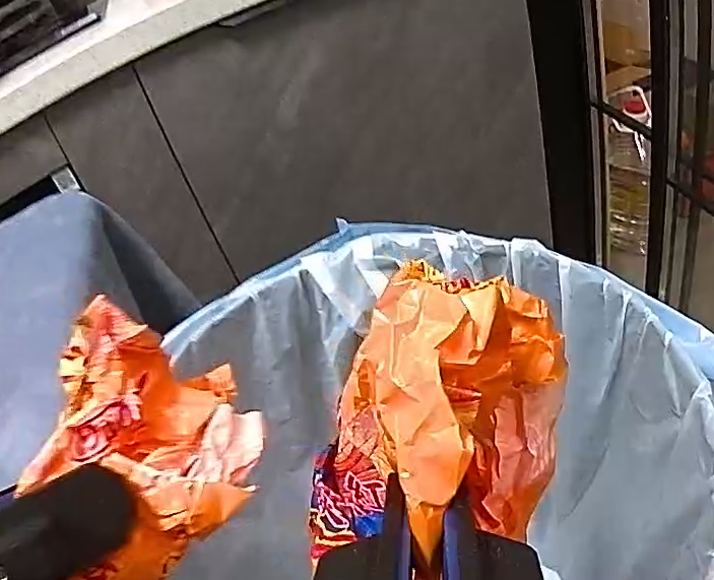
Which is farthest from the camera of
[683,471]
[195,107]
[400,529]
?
[195,107]

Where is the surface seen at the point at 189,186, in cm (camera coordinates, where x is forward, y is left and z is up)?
(77.6, 21.4, 13.2)

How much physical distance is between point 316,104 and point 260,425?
684 mm

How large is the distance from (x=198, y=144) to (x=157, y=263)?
0.873 feet

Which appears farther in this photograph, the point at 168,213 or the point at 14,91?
the point at 168,213

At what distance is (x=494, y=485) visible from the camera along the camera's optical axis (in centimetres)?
11.5

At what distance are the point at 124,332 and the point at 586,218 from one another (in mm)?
1048

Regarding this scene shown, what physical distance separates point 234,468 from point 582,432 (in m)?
0.219

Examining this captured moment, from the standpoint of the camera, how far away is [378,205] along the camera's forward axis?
89.7 centimetres

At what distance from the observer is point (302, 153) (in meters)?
0.809

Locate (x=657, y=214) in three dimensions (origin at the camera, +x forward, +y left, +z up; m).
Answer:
(0.786, -0.406, 0.109)

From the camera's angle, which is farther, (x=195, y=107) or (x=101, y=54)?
(x=195, y=107)

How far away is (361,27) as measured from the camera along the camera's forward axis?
2.403ft

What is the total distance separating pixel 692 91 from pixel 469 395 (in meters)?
0.709

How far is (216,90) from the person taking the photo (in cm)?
71.8

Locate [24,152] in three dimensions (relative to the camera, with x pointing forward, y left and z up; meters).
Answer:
(0.666, 0.398, 0.167)

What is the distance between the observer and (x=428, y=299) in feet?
0.413

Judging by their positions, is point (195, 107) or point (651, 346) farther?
point (195, 107)

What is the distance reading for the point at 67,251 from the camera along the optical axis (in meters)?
0.408

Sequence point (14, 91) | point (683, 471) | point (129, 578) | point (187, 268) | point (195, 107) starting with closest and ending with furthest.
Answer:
point (129, 578) → point (683, 471) → point (14, 91) → point (195, 107) → point (187, 268)

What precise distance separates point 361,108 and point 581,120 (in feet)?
1.235

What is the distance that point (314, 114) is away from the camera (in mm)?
780

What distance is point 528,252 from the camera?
0.870ft
